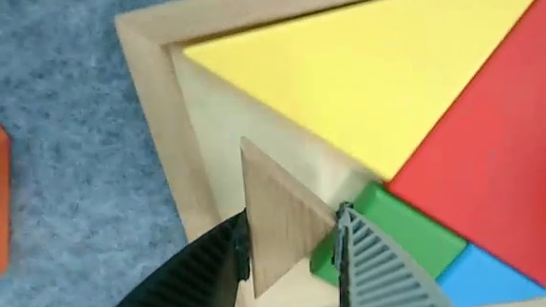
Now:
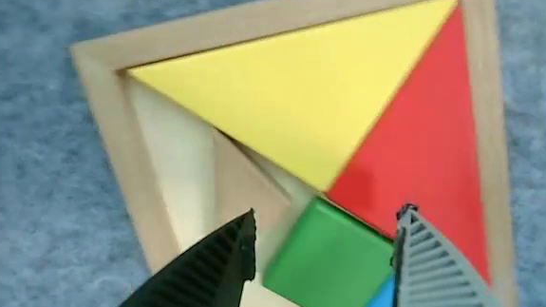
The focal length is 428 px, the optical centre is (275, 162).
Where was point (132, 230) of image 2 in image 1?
[174, 215]
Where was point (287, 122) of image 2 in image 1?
[352, 104]
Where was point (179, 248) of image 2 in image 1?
hidden
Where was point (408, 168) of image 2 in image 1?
[485, 157]
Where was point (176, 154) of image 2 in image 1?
[225, 137]
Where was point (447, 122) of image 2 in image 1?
[534, 106]
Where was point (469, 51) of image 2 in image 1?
out of view
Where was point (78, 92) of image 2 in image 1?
[118, 68]
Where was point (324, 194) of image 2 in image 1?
[388, 183]
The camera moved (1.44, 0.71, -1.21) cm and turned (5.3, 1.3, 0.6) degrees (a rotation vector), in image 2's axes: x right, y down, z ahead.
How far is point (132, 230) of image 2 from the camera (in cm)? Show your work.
Same point in image 1: (174, 215)
Lens distortion: small
Without the rotation = (174, 215) rotated by (-5.3, -1.3, -0.6) degrees = (163, 257)
Disparity in x = 163 - 132 = 31 px
Pixels from centre = 163 - 275 = -112 px
Depth = (focal length * move right - pixels from centre * move ahead) / disparity = (428 * 1.44 - (-112) * (-1.21)) / 31 = (616.32 - 135.52) / 31 = 480.8 / 31 = 15.5 cm
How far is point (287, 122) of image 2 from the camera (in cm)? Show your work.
Same point in image 1: (352, 104)
Lens distortion: small
Without the rotation = (352, 104) rotated by (-5.3, -1.3, -0.6) degrees = (341, 143)
Disparity in x = 341 - 287 = 54 px
Pixels from centre = 341 - 275 = 66 px
Depth = (focal length * move right - pixels from centre * move ahead) / disparity = (428 * 1.44 - 66 * (-1.21)) / 54 = (616.32 - (-79.86)) / 54 = 696.18 / 54 = 12.9 cm
